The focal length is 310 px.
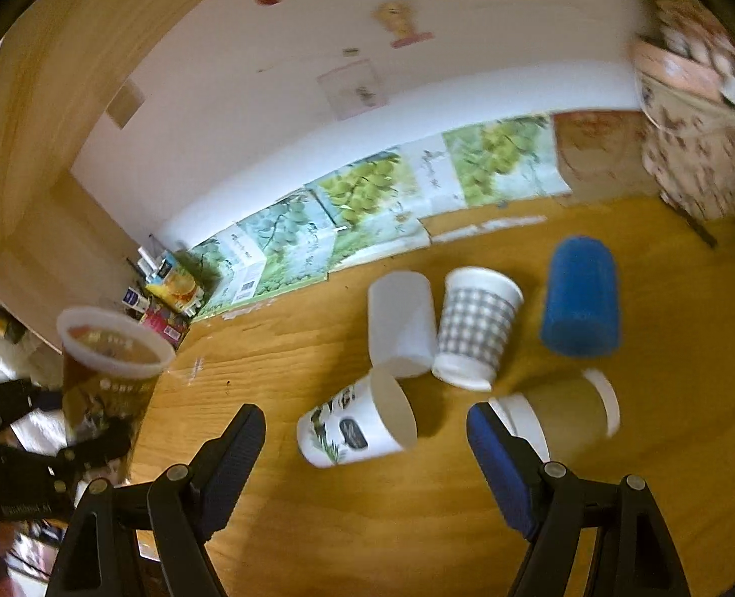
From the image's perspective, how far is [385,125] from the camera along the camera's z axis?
0.37 meters

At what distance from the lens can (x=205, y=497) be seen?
6.1 centimetres

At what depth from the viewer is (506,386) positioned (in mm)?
243

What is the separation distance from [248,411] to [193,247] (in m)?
0.57

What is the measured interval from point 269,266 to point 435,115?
14.94 inches

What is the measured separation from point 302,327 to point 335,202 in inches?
8.03

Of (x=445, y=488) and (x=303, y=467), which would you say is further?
(x=303, y=467)

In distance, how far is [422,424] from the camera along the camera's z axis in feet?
0.84

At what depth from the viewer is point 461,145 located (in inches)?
14.73

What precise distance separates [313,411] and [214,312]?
0.40 meters

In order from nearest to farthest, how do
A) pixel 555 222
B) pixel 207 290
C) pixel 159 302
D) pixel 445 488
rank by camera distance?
1. pixel 445 488
2. pixel 555 222
3. pixel 159 302
4. pixel 207 290

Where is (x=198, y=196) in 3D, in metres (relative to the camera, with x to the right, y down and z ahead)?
(-0.292, -0.183, 0.464)

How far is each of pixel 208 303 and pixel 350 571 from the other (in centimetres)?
55.6

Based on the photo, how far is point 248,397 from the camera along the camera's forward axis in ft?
1.22

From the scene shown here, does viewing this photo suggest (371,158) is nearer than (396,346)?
No

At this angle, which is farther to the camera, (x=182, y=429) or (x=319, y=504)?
(x=182, y=429)

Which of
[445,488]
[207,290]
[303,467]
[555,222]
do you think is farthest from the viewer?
[207,290]

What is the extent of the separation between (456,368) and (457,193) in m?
0.31

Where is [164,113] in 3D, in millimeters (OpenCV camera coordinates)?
(-307, -293, 335)

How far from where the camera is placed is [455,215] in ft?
1.35

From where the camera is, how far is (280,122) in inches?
14.49

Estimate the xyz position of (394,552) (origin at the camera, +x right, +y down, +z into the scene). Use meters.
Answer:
(0.023, 0.205, 0.189)

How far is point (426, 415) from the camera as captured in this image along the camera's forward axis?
26.0 centimetres
